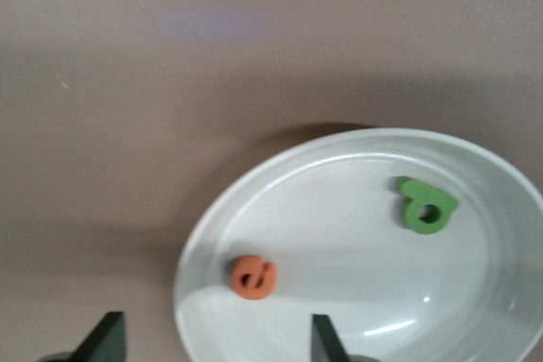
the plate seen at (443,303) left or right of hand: right
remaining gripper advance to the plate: 4.9 cm
